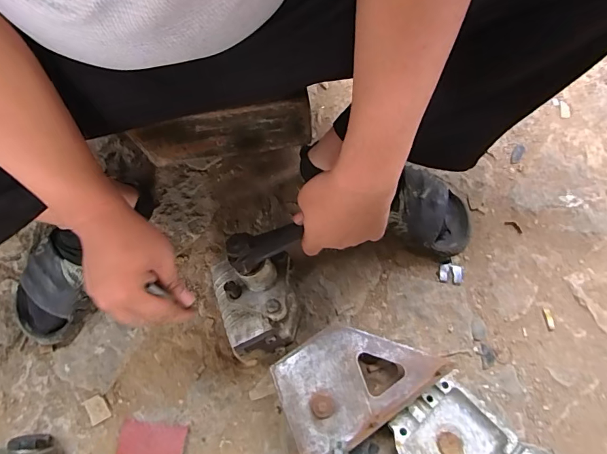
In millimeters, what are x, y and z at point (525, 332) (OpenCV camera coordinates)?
(336, 158, 626)

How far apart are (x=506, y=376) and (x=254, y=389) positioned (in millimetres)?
371

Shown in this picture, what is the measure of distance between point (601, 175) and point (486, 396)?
0.427 m

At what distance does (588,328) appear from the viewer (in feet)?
2.039

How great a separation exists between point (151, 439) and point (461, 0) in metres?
0.658

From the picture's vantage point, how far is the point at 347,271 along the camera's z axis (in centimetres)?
64.9

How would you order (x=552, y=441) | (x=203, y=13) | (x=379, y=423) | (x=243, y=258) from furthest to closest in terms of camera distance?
(x=552, y=441), (x=379, y=423), (x=243, y=258), (x=203, y=13)

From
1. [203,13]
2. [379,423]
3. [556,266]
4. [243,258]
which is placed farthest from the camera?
[556,266]

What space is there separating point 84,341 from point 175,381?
0.157 metres

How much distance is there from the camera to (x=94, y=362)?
1.947 feet

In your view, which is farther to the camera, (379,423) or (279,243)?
(379,423)

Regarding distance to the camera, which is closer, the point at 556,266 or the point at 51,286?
the point at 51,286

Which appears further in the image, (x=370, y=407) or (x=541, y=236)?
(x=541, y=236)

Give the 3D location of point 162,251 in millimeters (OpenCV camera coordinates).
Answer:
(-140, 23, 378)

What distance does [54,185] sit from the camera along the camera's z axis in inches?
13.40

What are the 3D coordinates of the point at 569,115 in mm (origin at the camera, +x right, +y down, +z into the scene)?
(485, -208, 725)

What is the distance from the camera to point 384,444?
575 mm

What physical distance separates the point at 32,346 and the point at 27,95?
0.461 m

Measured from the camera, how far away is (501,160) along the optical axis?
27.85 inches

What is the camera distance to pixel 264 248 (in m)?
0.463

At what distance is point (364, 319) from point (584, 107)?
0.560m

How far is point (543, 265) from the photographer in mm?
657

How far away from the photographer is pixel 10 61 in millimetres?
303
